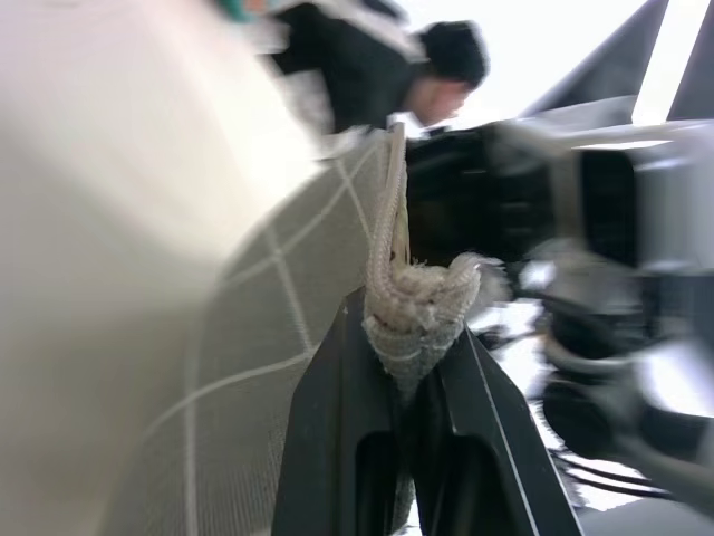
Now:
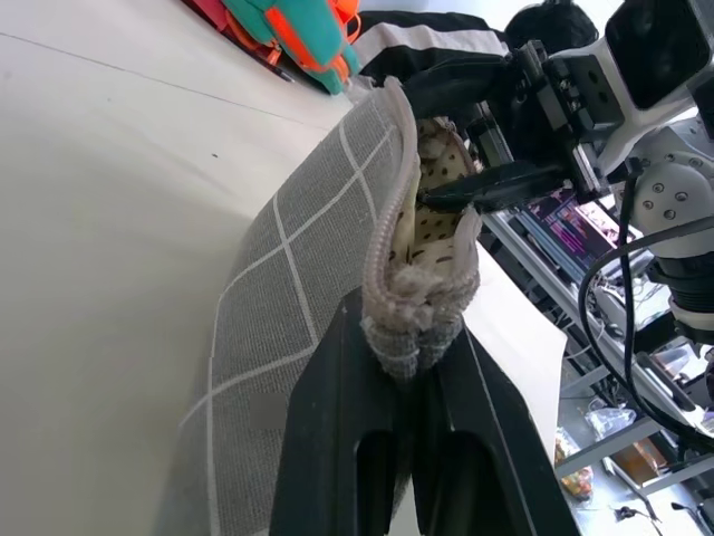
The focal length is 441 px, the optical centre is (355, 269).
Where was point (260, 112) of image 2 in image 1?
out of view
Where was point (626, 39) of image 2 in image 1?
moved
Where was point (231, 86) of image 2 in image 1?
out of view
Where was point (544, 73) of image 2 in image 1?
moved
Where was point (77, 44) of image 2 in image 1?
out of view
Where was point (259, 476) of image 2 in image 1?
on the gripper
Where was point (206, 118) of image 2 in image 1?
out of view
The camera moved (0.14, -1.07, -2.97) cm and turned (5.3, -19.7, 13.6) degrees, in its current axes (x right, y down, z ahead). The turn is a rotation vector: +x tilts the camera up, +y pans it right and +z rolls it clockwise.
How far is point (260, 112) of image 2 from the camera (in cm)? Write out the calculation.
Same point in image 1: out of view, so can't triangulate
Depth by eye ≈ 41.5 cm
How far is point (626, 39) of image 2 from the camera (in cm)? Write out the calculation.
Same point in image 1: it moved, so can't triangulate
Depth by eye ≈ 18.2 cm
